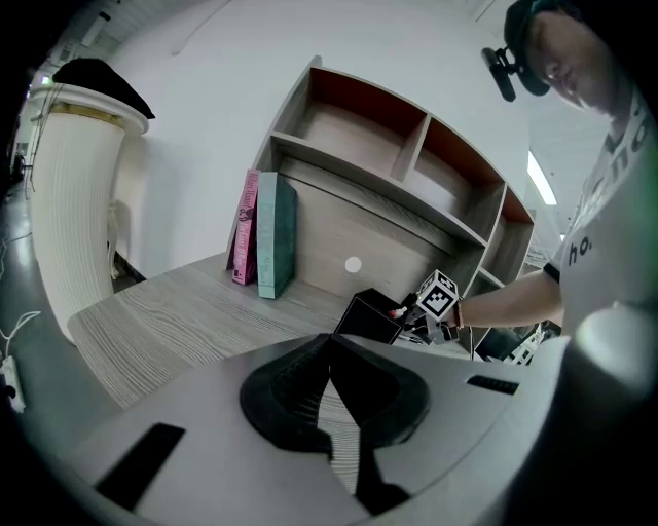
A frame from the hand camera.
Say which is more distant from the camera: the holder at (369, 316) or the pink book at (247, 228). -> The pink book
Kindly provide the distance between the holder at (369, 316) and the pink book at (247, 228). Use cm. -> 27.4 cm
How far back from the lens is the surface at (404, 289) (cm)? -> 48.5 cm
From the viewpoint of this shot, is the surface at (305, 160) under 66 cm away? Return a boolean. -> True
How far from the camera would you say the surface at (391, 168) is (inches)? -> 15.6 in
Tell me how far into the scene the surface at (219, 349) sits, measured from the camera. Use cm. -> 16.7 cm
